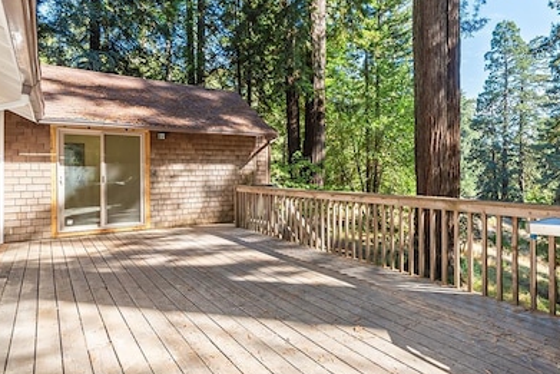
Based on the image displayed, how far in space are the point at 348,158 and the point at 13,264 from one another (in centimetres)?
1297

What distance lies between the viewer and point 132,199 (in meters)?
8.27

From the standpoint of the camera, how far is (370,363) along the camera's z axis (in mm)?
2601

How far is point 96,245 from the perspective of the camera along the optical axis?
6.89 m

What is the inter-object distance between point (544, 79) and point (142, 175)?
21046 mm

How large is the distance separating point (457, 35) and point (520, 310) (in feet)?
11.5

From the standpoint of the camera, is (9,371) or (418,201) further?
(418,201)

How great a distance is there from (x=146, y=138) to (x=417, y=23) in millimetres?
5669

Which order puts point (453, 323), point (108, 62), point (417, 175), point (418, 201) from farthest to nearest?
1. point (108, 62)
2. point (417, 175)
3. point (418, 201)
4. point (453, 323)

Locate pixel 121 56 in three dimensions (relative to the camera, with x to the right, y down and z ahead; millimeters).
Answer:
(-4772, -4054, 12761)

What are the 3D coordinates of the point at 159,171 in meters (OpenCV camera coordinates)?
(-2.36, -0.36, 8.53)

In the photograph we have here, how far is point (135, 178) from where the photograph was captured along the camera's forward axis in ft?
27.1

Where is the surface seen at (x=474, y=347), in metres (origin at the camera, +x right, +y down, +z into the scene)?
(1.35, 1.10, 2.71)

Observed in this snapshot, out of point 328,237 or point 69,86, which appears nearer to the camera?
point 328,237

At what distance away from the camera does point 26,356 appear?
3.06 meters

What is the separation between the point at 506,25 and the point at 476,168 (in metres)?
8.04

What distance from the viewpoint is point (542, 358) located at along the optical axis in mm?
2480

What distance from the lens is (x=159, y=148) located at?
8514 millimetres

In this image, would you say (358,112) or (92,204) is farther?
(358,112)

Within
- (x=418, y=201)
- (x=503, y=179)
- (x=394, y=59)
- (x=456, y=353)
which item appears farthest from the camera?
(x=503, y=179)

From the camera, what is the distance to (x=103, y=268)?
539 cm

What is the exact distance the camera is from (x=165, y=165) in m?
8.61

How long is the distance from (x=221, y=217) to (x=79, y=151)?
120 inches
